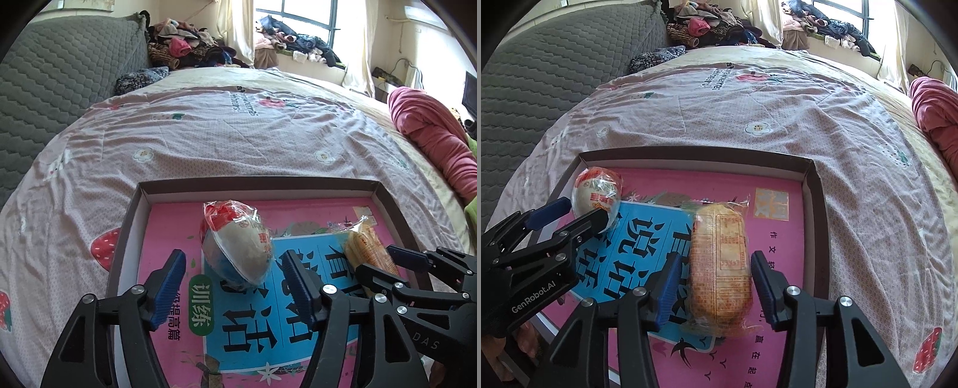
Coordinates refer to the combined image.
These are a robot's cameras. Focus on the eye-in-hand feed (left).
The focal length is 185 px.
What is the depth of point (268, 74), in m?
0.905
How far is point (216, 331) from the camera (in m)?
0.117
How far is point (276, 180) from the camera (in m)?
0.192
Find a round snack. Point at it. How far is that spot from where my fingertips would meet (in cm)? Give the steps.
Where the fingertips would meet: pixel (235, 252), depth: about 13.1 cm
Round snack: pixel (238, 241), depth: about 11.8 cm
Ahead = object depth - fingertip depth = 11.8 - 13.1 = -1.3 cm
Right of the fingertips: about 0.2 cm
Down from the fingertips: about -1.1 cm
Total distance = sqrt(ahead^2 + right^2 + down^2) = sqrt((-1.3)^2 + 0.2^2 + (-1.1)^2) = 1.7 cm
